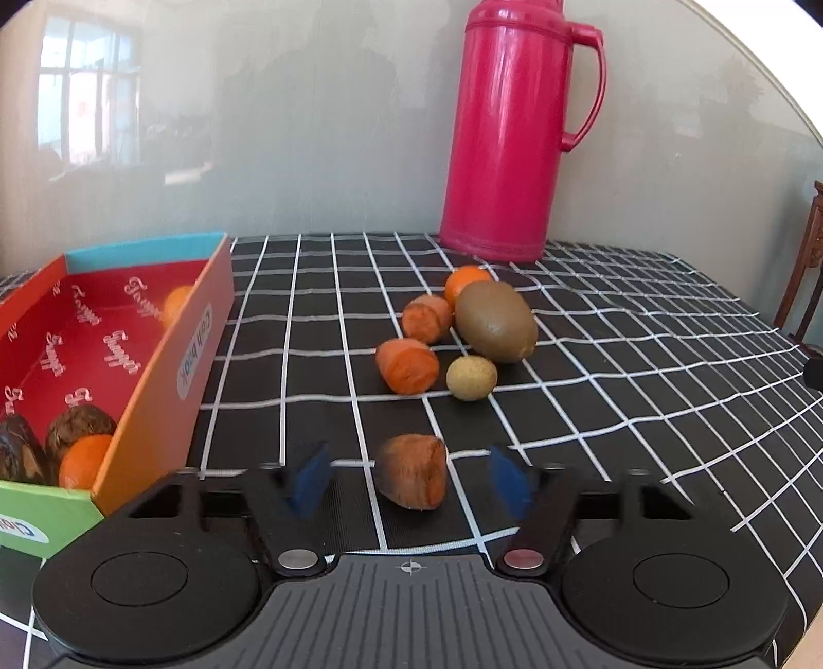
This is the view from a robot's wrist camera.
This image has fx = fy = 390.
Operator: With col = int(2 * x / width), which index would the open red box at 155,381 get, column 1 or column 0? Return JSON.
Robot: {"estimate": "column 0"}
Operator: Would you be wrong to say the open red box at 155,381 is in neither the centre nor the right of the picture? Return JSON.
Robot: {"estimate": "no"}
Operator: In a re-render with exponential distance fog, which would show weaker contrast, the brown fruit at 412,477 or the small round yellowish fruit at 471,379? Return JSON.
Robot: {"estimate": "the small round yellowish fruit"}
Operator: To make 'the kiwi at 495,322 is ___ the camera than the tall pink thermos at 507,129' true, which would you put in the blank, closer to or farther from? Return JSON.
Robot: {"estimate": "closer to"}
